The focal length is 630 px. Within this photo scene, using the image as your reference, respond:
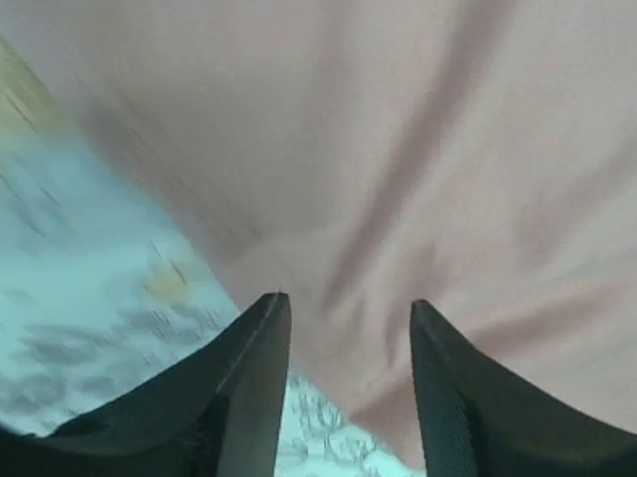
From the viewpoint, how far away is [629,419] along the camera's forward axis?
0.25 metres

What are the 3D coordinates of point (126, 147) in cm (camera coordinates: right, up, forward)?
(-4.9, 2.3, 16.4)

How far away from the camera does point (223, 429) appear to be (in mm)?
83

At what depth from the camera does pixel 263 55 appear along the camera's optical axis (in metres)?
0.15

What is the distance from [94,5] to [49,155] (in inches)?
1.61

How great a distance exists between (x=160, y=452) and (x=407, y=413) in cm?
18.2

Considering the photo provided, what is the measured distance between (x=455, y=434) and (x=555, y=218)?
12.4cm

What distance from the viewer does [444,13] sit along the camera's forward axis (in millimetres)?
151

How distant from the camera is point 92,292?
0.19 metres

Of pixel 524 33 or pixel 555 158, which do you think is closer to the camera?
pixel 524 33

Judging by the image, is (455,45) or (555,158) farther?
(555,158)

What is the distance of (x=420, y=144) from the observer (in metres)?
0.17

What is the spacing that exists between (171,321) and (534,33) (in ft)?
0.43

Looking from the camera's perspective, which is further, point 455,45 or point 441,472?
point 455,45

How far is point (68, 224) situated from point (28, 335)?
4.4 cm

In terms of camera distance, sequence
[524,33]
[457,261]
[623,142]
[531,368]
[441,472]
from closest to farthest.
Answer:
[441,472] < [524,33] < [623,142] < [457,261] < [531,368]

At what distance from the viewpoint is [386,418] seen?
0.756ft

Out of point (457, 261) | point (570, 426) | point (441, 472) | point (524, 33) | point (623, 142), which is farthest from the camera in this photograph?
point (457, 261)

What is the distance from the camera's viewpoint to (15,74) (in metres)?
0.15

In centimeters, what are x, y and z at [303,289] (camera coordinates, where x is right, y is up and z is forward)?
(-0.4, -1.5, 19.4)

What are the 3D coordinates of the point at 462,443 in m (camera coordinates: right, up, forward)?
(0.018, -0.025, 0.077)

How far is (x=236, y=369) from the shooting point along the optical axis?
97 millimetres

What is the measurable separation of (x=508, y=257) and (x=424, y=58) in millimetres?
73
